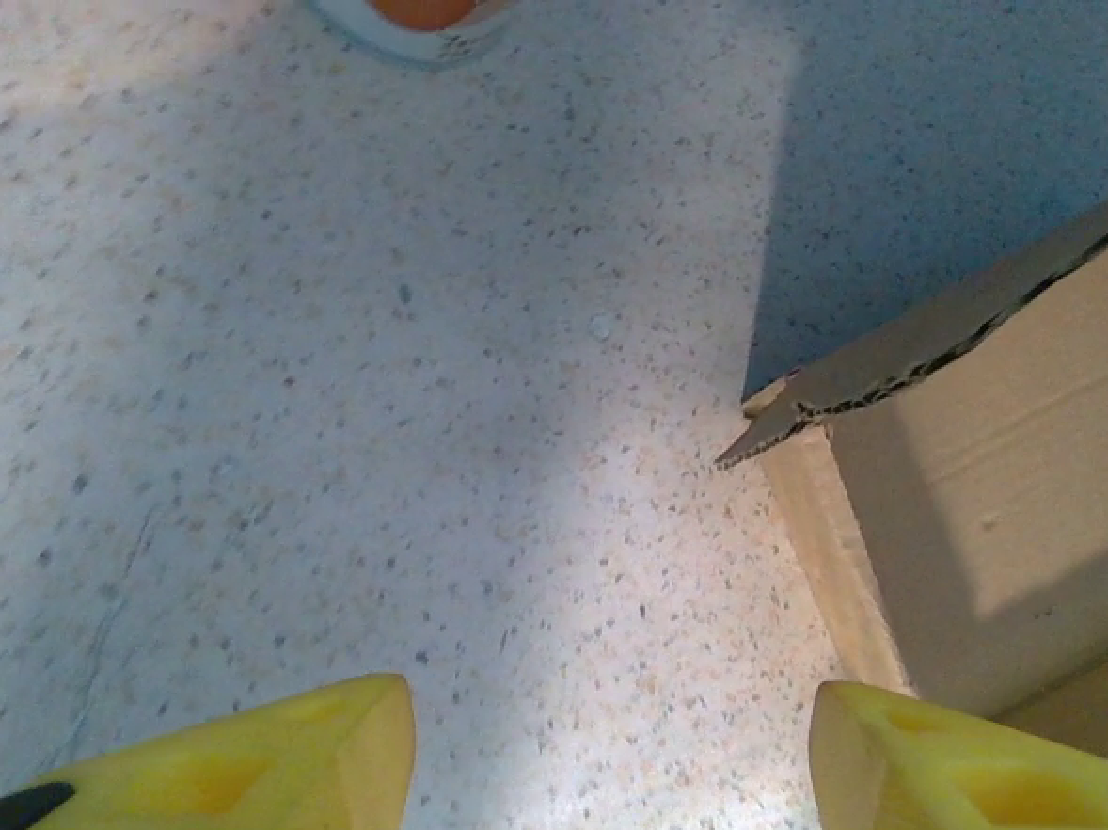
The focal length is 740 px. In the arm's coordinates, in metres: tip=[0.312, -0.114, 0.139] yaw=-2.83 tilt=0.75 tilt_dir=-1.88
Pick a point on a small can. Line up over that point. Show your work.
Small can: pixel (433, 32)
Going straight down, the gripper lands at: (399, 618)
Gap right in the picture: about -0.001 m
Gap up in the picture: about 0.162 m
Picture right, in the arm's axes = (cos(yaw), sin(yaw)) = (cos(-2.83), sin(-2.83)) = (-0.952, -0.307)
Picture up, in the arm's axes = (-sin(yaw), cos(yaw)) = (0.307, -0.952)
Move = gap right * picture right + gap up * picture up = -0.001 * (-0.952, -0.307) + 0.162 * (0.307, -0.952) = (0.051, -0.154) m
New position = tip + move = (0.312, -0.114) + (0.051, -0.154) = (0.363, -0.268) m
Distance to move = sqrt(0.051^2 + (-0.154)^2) = 0.162 m
Lined up before the move (within 0.02 m)? 0.162 >= 0.02, so no
